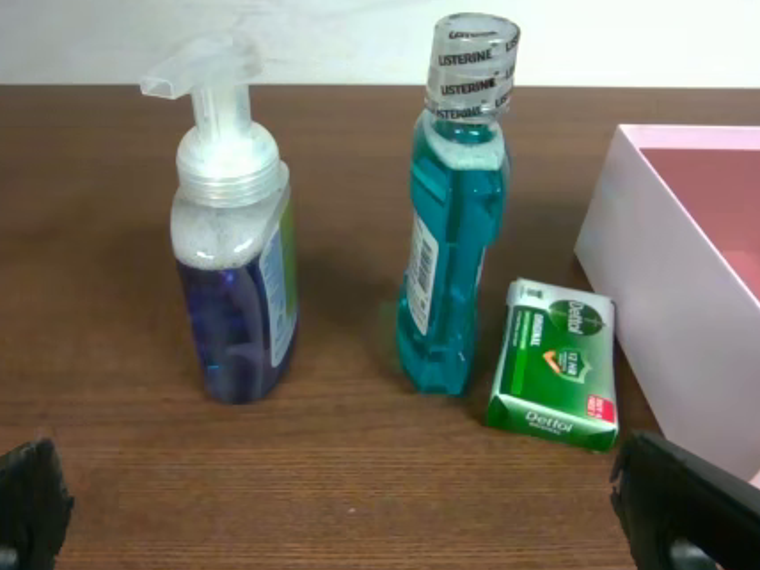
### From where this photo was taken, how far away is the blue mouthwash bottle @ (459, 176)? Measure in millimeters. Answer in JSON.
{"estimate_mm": 223}

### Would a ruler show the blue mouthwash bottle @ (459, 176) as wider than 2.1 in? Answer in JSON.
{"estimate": false}

